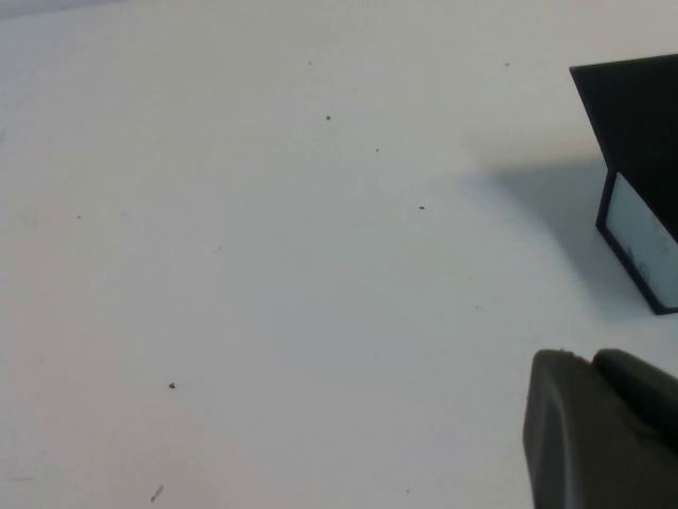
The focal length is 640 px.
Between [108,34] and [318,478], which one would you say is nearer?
[318,478]

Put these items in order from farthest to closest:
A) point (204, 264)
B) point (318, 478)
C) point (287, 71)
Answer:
point (287, 71), point (204, 264), point (318, 478)

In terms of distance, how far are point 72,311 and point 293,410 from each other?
6.45 inches

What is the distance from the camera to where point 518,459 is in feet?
0.90

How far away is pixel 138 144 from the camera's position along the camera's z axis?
53.2cm

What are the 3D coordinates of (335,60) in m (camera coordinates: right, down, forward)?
(0.000, -0.188, 0.596)

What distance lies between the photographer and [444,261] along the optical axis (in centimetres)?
37.3

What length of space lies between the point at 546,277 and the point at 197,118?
335 mm

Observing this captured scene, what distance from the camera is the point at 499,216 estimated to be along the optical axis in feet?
1.30

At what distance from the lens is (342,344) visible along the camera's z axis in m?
0.34

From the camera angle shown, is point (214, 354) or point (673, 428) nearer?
point (673, 428)

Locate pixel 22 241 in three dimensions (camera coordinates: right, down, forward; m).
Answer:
(-0.218, -0.015, 0.450)

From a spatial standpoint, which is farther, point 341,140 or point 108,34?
point 108,34

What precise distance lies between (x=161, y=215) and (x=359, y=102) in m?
0.19

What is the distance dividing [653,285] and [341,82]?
332mm

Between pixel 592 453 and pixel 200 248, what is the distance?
0.36m

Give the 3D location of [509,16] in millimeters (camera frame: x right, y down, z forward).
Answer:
(164, -233, 609)

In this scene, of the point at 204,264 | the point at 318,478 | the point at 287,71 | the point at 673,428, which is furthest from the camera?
the point at 287,71

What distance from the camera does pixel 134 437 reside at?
312 millimetres

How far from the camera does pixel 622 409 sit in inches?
3.44

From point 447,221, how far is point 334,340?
115mm

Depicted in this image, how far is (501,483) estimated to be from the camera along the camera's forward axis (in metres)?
0.27

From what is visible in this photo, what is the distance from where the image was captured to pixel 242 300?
0.37m
